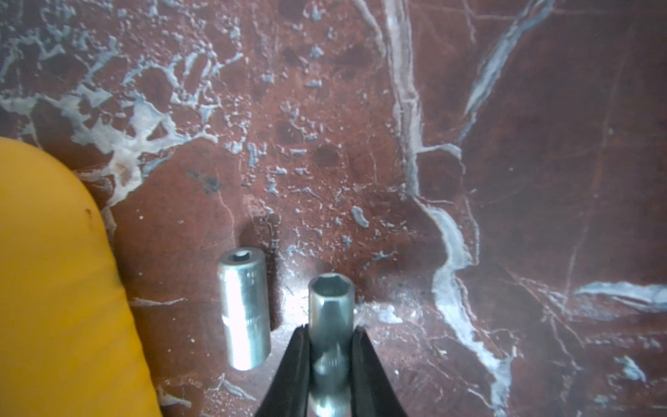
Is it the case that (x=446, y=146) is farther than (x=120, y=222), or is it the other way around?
(x=120, y=222)

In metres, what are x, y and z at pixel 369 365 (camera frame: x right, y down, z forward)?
(0.013, 0.046, 0.072)

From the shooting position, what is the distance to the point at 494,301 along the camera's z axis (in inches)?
4.07

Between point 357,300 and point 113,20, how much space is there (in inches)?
5.99

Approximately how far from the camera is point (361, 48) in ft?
0.29

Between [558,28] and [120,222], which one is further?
[120,222]

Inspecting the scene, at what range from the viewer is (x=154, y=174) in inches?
4.27

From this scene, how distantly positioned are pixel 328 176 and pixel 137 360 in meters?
0.13

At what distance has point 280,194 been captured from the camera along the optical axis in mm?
104

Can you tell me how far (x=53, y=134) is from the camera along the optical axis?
11.0 centimetres

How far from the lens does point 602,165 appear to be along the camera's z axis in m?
0.09

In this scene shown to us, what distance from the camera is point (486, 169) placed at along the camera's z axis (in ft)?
0.30

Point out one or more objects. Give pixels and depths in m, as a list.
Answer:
- storage box (54, 270): 0.088 m

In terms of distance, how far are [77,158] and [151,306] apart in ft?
0.25

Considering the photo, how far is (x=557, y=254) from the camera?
0.10 metres

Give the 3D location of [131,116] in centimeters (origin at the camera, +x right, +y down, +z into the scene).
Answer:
(-8.7, -3.7, 10.4)

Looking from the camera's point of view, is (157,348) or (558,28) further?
(157,348)

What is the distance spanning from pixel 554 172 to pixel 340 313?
3.75 inches
